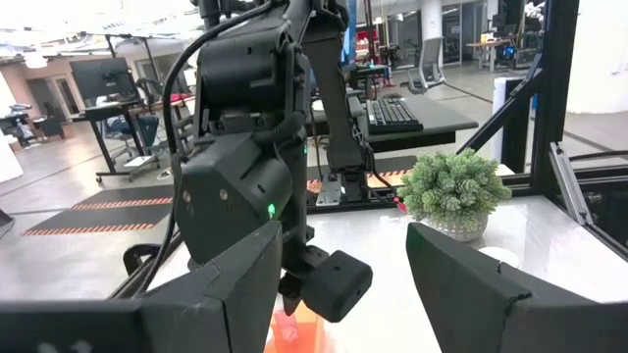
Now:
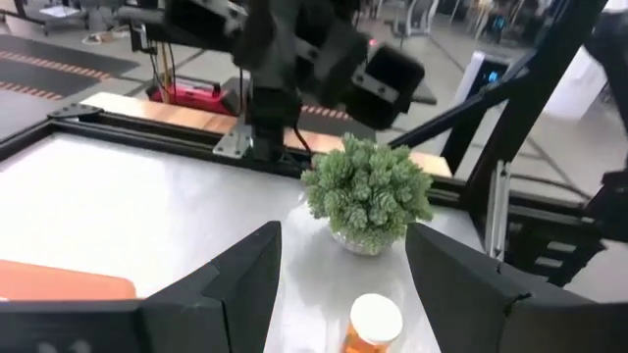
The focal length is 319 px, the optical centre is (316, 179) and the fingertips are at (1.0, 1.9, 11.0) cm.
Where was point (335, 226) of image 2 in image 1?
[436, 219]
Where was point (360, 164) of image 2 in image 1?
[440, 167]
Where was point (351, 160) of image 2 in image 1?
[432, 166]
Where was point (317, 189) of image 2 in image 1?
[413, 196]
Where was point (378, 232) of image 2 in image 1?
[472, 212]
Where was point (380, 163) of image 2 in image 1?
[454, 161]
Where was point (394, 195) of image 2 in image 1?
[474, 180]
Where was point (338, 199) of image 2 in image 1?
[432, 195]
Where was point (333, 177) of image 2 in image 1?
[422, 183]
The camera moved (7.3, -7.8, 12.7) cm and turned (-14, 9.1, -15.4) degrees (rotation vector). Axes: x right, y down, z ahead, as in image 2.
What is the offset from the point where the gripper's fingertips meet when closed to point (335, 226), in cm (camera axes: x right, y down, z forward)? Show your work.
Match in image 1: (436, 219)
Lens distortion: small
Corrected for the turn = (436, 219) rotated by (14, -9.1, 15.4) degrees = (377, 164)
Parallax in y = 164 - 226 = -62 px
Pixels from centre = 164 - 179 = -15 px
Depth = (focal length × move down - pixels from centre × move ahead) / parallax = (319 × (-7.8) - (-15) × 12.7) / (-62) = (-2488.2 - (-190.5)) / (-62) = -2297.7 / (-62) = 37.1 cm
Right of the camera = (x - centre x) × depth / focal length = (335 - 316) × 37.1 / 319 = 2.2 cm
Down from the camera = (y - centre y) × depth / focal length = (226 - 179) × 37.1 / 319 = 5.5 cm
From the fingertips = (right, down, depth) - fingertips = (2.2, 5.5, 37.1) - (1.0, 1.9, 11.0) = (1.2, 3.6, 26.1) cm
Would closing now pinch that exact spot? no
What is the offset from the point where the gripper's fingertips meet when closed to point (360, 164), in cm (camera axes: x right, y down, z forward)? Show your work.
Match in image 1: (440, 167)
Lens distortion: small
Corrected for the turn = (440, 167) rotated by (14, -9.1, 15.4) degrees = (397, 117)
Parallax in y = 117 - 164 = -47 px
Pixels from centre = 117 - 179 = -62 px
Depth = (focal length × move down - pixels from centre × move ahead) / parallax = (319 × (-7.8) - (-62) × 12.7) / (-47) = (-2488.2 - (-787.4)) / (-47) = -1700.8 / (-47) = 36.2 cm
Right of the camera = (x - centre x) × depth / focal length = (360 - 316) × 36.2 / 319 = 5.0 cm
Down from the camera = (y - centre y) × depth / focal length = (164 - 179) × 36.2 / 319 = -1.7 cm
From the fingertips = (right, down, depth) - fingertips = (5.0, -1.7, 36.2) - (1.0, 1.9, 11.0) = (4.0, -3.6, 25.2) cm
Would closing now pinch that exact spot? no
